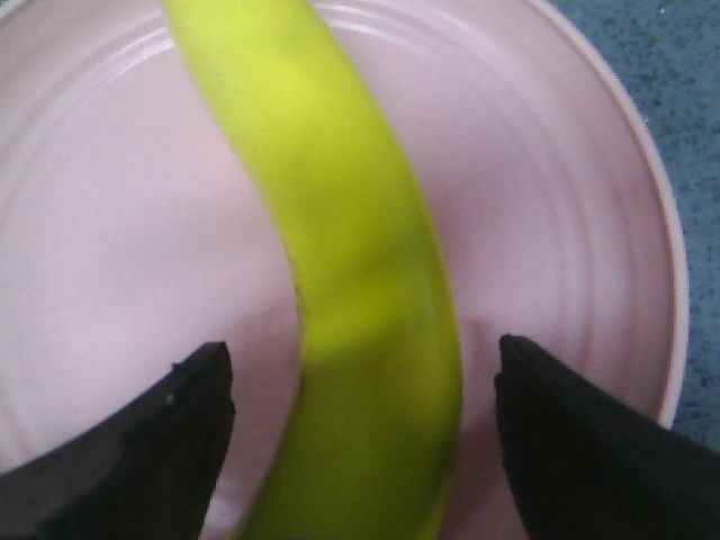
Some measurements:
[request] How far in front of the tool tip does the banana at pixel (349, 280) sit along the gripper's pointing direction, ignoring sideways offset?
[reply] Approximately 32 millimeters.
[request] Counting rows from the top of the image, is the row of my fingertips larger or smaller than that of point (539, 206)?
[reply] Larger.
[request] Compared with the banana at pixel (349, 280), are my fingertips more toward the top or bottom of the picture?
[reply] Bottom.
